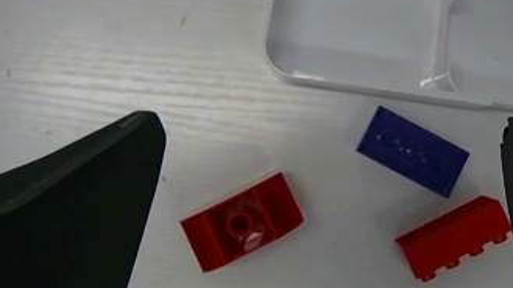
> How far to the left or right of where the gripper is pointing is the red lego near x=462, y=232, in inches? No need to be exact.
Right 3 inches
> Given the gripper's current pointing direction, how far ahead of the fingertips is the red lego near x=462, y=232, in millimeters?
65 millimeters
